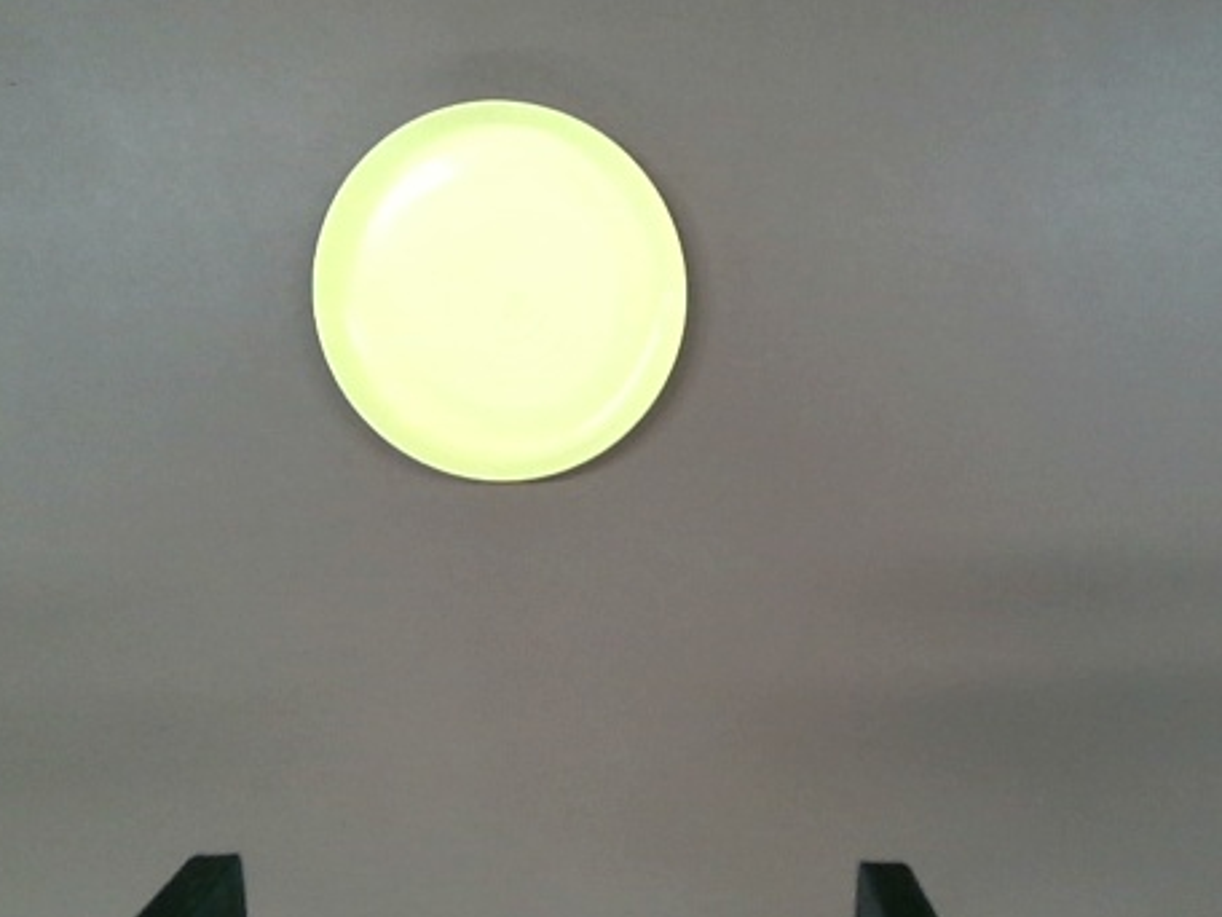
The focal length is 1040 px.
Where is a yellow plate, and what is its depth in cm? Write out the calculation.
Pixel: (497, 253)
Edges: (499, 100), (499, 478)
Apparent size = 478 - 100 = 378 px
Real size: about 18.5 cm
Depth = focal length * real size / apparent size = 1040 * 18.5 / 378 = 50.9 cm
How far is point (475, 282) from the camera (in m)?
0.520
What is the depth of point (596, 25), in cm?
50.7
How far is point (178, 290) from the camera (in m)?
0.530
